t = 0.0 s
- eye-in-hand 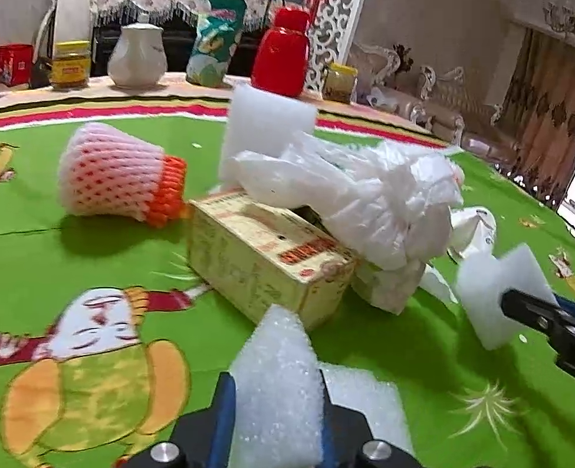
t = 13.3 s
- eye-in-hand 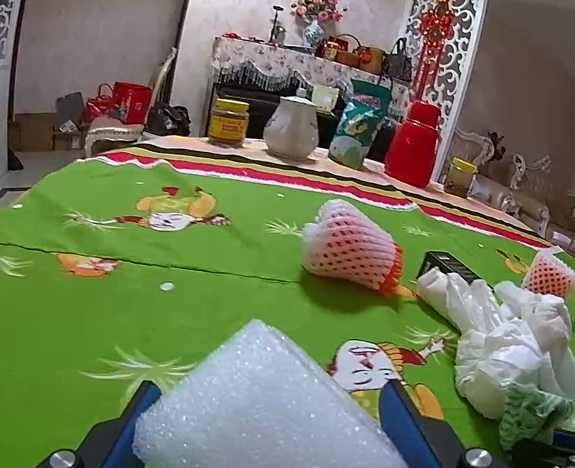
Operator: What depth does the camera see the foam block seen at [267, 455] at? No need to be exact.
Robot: 73 millimeters
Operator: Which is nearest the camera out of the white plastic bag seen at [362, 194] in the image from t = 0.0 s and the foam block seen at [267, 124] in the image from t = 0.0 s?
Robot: the white plastic bag
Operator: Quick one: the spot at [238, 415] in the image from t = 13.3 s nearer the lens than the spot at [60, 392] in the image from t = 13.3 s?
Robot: yes
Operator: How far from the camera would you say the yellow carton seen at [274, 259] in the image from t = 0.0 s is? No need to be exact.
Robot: 187 millimeters
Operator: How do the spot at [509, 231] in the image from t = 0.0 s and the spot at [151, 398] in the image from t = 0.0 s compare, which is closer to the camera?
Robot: the spot at [151, 398] in the image from t = 0.0 s
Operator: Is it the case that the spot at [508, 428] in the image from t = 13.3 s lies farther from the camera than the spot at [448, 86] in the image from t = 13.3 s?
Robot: no
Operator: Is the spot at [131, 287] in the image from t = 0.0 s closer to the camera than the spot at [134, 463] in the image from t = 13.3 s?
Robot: no
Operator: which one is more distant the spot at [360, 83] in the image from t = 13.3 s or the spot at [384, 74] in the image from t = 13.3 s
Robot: the spot at [384, 74] in the image from t = 13.3 s
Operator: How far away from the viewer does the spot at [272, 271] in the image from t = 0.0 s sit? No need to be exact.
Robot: 186 millimeters
